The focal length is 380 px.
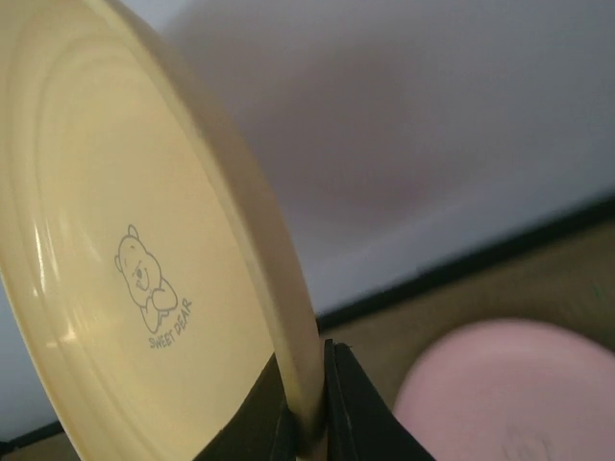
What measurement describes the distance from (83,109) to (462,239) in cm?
38.1

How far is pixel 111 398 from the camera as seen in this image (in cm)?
18.2

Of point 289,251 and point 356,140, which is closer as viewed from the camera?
point 289,251

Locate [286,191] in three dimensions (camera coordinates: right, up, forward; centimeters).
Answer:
(-1.7, 3.4, 33.4)

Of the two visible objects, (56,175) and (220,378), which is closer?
(220,378)

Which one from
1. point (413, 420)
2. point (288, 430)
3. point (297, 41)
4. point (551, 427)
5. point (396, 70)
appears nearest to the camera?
point (288, 430)

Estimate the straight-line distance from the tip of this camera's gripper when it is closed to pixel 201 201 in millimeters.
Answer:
60

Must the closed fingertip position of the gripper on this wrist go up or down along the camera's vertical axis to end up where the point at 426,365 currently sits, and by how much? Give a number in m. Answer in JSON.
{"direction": "down", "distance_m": 0.091}

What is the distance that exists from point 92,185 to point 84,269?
0.155 feet

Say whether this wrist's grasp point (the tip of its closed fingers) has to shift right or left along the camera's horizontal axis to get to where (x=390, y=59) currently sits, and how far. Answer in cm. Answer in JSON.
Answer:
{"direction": "right", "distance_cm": 5.6}

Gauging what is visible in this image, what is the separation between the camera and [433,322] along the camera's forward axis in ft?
1.281

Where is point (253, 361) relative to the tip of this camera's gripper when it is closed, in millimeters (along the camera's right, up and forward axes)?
(-19, -8, 27)

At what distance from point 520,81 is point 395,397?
0.992 ft

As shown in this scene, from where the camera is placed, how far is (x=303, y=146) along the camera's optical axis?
0.299 m

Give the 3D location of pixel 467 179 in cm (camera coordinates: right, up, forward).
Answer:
(15.0, 4.7, 34.5)

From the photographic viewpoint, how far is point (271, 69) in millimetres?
250

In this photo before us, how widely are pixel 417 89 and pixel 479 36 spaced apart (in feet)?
0.163

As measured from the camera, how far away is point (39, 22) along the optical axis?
0.122m

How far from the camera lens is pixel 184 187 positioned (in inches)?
4.78

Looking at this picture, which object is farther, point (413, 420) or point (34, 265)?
point (413, 420)

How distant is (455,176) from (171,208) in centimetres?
28.3

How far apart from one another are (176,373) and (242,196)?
0.118m

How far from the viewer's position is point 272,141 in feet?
0.959

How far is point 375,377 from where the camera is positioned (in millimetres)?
395

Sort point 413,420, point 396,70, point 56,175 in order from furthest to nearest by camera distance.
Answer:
1. point 413,420
2. point 396,70
3. point 56,175

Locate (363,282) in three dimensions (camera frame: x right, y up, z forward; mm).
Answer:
(71, -64, 456)

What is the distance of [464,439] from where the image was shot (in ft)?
1.024
